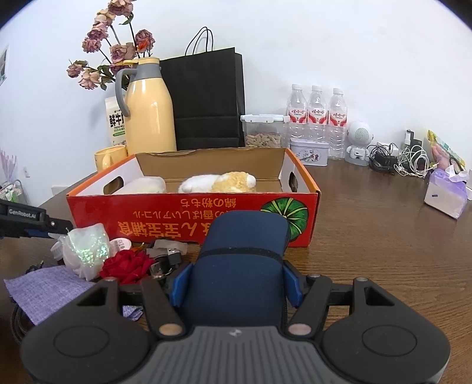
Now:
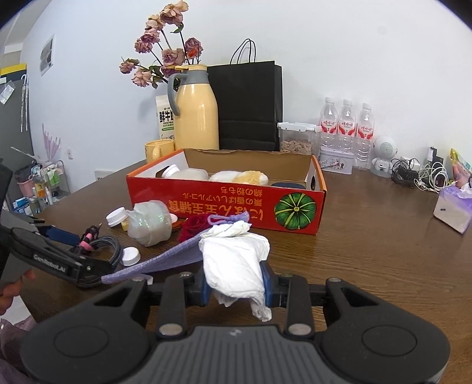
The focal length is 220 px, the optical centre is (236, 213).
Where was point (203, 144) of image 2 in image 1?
[158, 146]
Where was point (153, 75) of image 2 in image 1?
[102, 76]
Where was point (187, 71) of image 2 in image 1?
[137, 65]
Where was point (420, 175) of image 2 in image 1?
[399, 159]
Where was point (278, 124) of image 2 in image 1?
[241, 117]
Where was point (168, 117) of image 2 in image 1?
[119, 120]
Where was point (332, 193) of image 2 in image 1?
hidden
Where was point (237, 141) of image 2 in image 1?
[196, 139]
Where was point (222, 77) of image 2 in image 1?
[177, 70]
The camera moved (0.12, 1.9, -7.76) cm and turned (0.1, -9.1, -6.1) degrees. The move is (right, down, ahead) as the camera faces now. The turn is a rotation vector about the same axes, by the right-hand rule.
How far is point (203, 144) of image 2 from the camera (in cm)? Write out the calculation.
In image 1: (158, 146)
Lens distortion: too large to triangulate
Depth by eye ≈ 62.4 cm
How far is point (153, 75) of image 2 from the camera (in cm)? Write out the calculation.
In image 1: (102, 76)
Lens distortion: too large to triangulate
Depth by eye ≈ 64.2 cm
